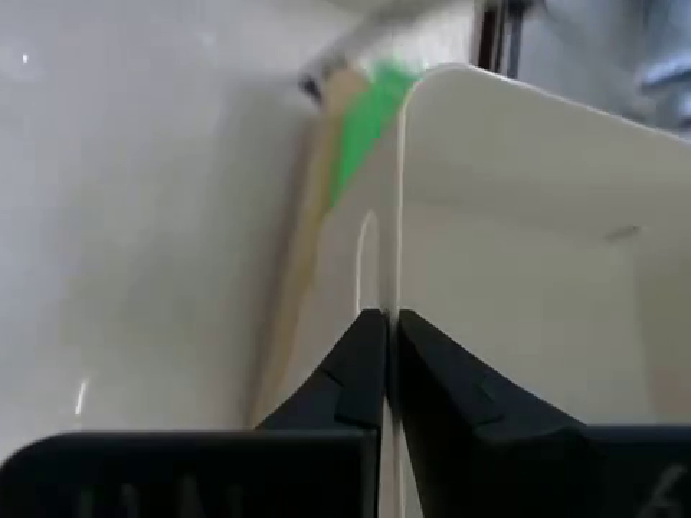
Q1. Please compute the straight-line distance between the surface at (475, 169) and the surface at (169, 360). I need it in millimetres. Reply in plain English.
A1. distance from the surface at (475, 169) to the surface at (169, 360) is roughly 228 millimetres

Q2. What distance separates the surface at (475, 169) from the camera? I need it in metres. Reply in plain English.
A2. The range from the camera to the surface at (475, 169) is 0.184 metres.

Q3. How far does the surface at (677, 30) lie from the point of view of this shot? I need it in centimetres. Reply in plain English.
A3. In this image, the depth of the surface at (677, 30) is roughly 272.8 centimetres.

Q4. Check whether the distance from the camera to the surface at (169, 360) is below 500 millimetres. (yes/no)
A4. yes

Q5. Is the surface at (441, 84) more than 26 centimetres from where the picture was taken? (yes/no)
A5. no

